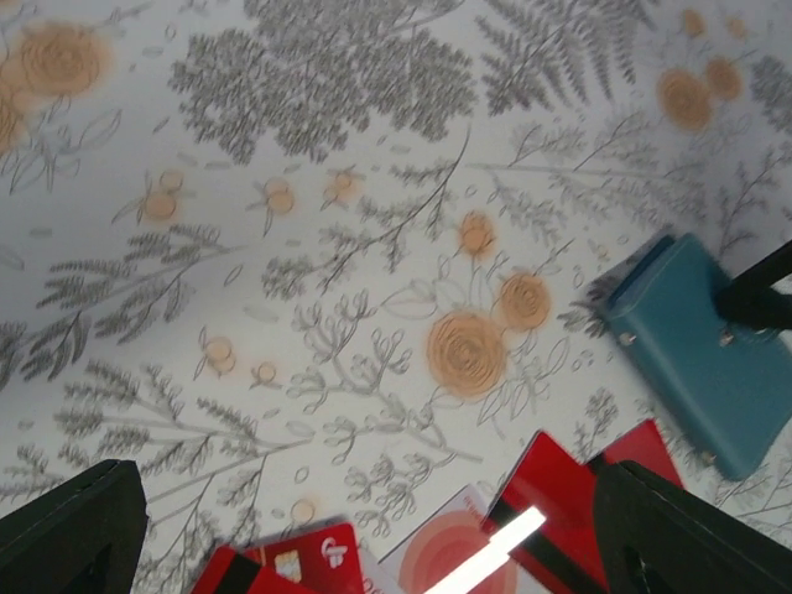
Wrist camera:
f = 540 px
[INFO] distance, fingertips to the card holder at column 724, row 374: 245 millimeters.
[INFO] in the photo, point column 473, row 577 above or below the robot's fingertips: Below.
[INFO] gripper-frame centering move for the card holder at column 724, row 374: Right: 176 millimeters, then down: 75 millimeters.
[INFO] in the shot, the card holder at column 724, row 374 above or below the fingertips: Above.
